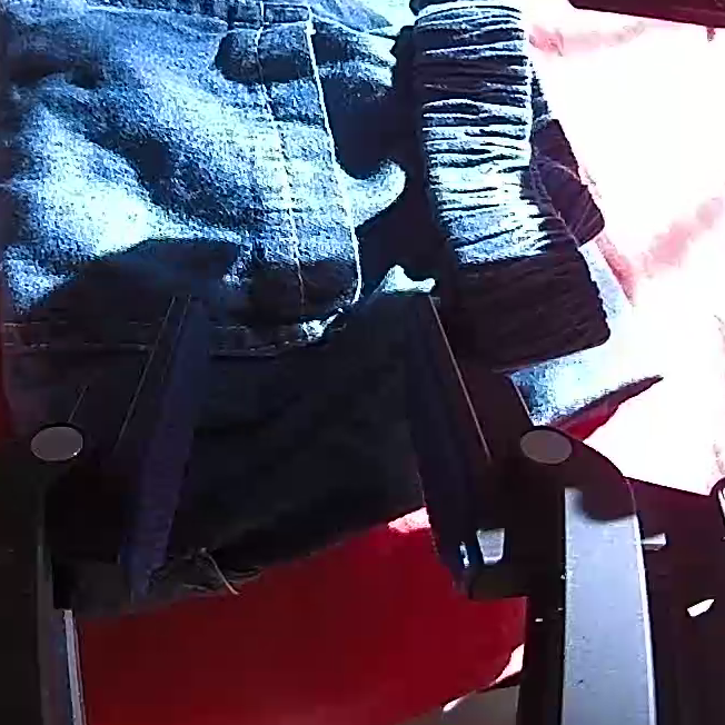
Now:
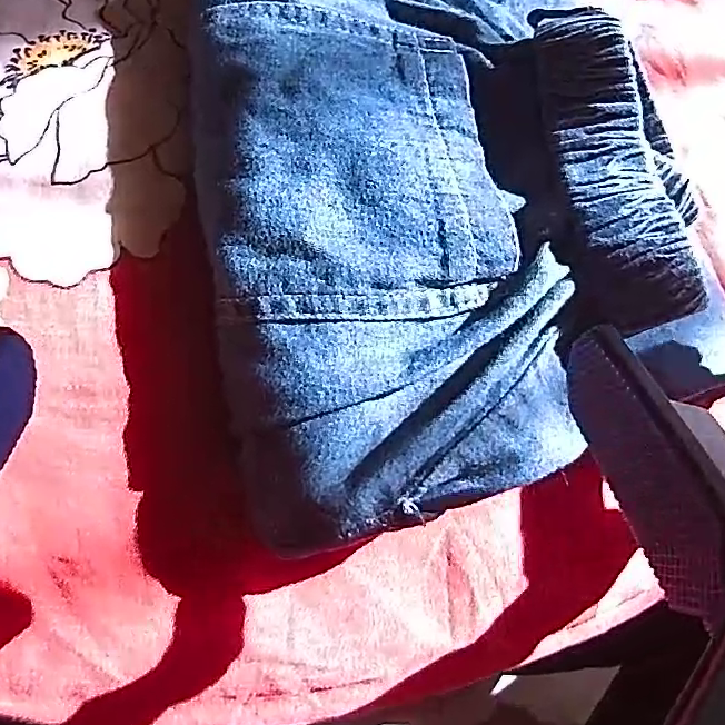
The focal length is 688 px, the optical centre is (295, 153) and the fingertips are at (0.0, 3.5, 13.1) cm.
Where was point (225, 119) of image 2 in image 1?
[16, 114]
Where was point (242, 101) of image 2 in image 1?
[38, 93]
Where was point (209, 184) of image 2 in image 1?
out of view
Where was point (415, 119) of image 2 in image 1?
[242, 112]
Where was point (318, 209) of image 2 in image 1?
[115, 221]
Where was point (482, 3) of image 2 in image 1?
out of view
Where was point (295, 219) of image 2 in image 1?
[87, 231]
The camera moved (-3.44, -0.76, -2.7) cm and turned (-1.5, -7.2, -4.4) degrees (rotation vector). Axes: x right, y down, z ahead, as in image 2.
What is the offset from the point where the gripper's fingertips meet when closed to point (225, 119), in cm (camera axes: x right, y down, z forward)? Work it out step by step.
Match in image 1: (16, 114)
Lens distortion: too large to triangulate
Depth by eye ≈ 19.5 cm
Right of the camera = (x - centre x) * depth / focal length = (225 - 295) * 19.5 / 688 = -2.0 cm
Down from the camera = (y - centre y) * depth / focal length = (119 - 153) * 19.5 / 688 = -1.0 cm
Offset = (right, down, depth) - fingertips = (-2.0, -1.0, 19.5) - (0.0, 3.5, 13.1) = (-2.0, -4.5, 6.4) cm
Is that point where the fingertips would close? no
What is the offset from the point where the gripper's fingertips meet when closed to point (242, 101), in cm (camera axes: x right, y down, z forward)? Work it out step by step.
Match in image 1: (38, 93)
Lens distortion: too large to triangulate
Depth by eye ≈ 19.5 cm
Right of the camera = (x - centre x) * depth / focal length = (242 - 295) * 19.5 / 688 = -1.5 cm
Down from the camera = (y - centre y) * depth / focal length = (101 - 153) * 19.5 / 688 = -1.5 cm
Offset = (right, down, depth) - fingertips = (-1.5, -1.5, 19.5) - (0.0, 3.5, 13.1) = (-1.5, -5.0, 6.4) cm
Is that point where the fingertips would close? no
